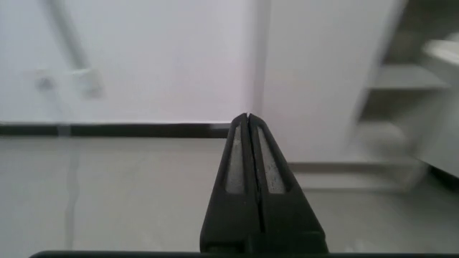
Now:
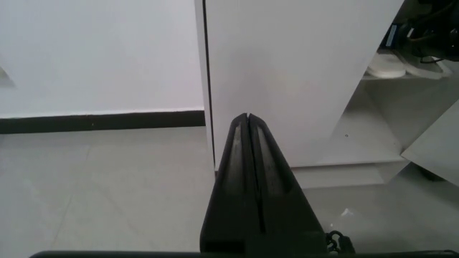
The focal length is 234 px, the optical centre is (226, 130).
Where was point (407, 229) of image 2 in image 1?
[426, 230]
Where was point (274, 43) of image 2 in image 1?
[309, 57]
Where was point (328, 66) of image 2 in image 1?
[346, 74]
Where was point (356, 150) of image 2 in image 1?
[373, 154]
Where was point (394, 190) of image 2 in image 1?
[413, 197]
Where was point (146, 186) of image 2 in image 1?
[195, 181]
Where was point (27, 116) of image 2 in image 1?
[105, 123]
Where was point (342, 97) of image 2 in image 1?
[357, 99]
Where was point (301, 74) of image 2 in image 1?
[327, 80]
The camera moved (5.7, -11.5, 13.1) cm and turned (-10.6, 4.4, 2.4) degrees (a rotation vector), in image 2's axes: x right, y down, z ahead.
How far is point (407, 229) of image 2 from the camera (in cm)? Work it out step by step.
Same point in image 1: (426, 230)
Lens distortion: too large to triangulate
Estimated depth ≈ 54.6 cm
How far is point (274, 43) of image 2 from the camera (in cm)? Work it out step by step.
Same point in image 1: (309, 57)
Lens distortion: small
Without the rotation = (309, 57) rotated by (10.6, -4.4, -2.4) degrees = (291, 5)
Shift in y = 5 - 43 = -38 px
Pixels from centre = 5 - 130 = -125 px
Depth = (focal length × move down - pixels from centre × move ahead) / shift = (234 × (-11.5) - (-125) × 13.1) / (-38) = (-2691 - (-1637.5)) / (-38) = -1053.5 / (-38) = 27.7 cm
